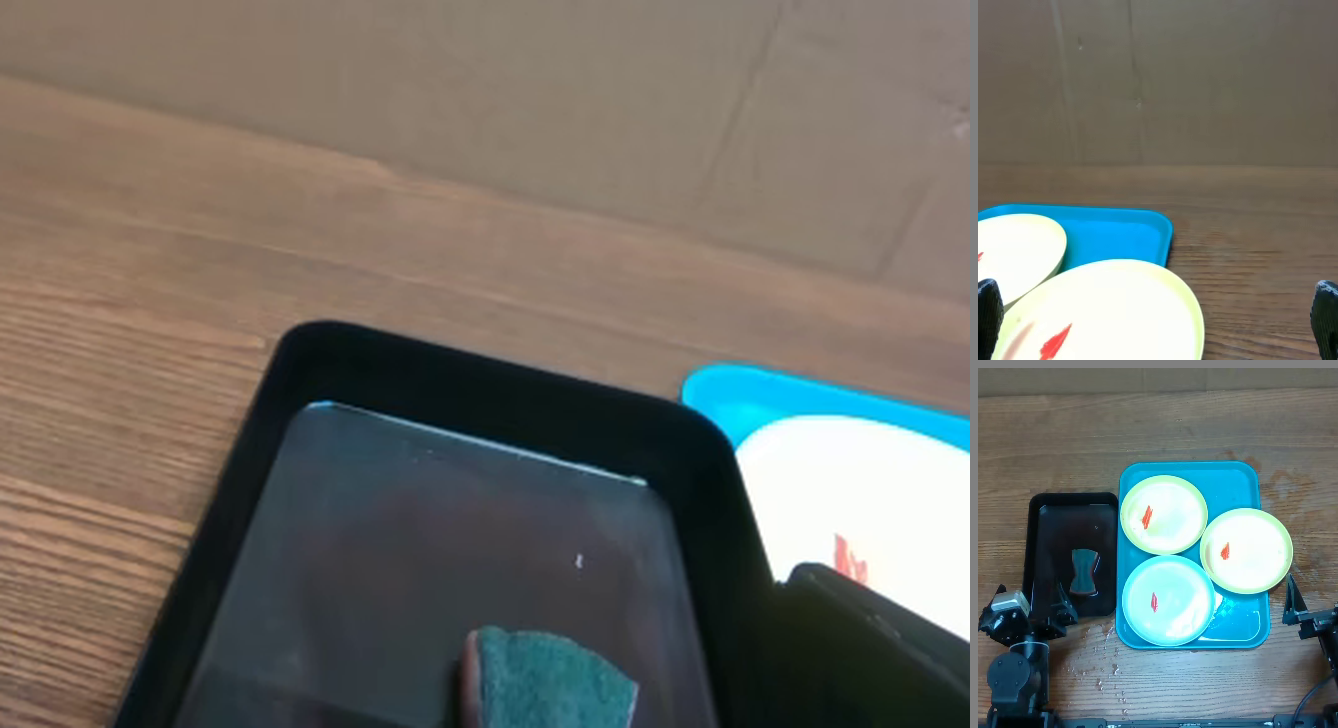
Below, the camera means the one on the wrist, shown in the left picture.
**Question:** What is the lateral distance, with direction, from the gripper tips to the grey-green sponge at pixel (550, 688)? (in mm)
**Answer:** Right by 50 mm

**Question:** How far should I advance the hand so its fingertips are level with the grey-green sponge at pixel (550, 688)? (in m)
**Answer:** 0.092 m

